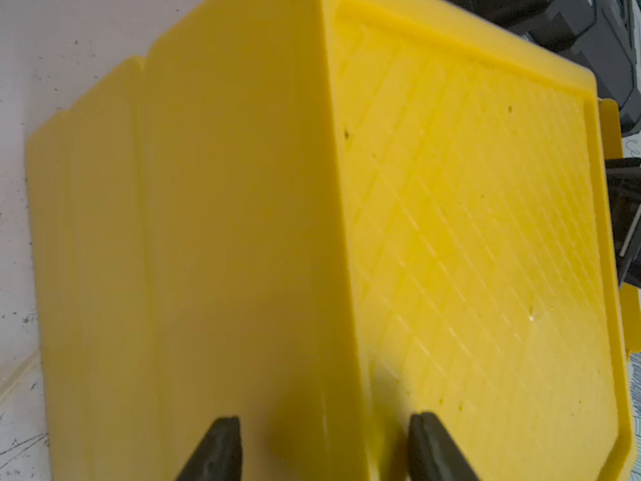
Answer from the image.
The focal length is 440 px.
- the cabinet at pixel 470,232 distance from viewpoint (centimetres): 12.1
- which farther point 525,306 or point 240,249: point 525,306
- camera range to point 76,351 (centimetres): 19.4
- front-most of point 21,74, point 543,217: point 543,217
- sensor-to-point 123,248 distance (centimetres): 14.6
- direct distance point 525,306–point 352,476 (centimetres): 8.8
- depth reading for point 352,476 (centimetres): 8.4
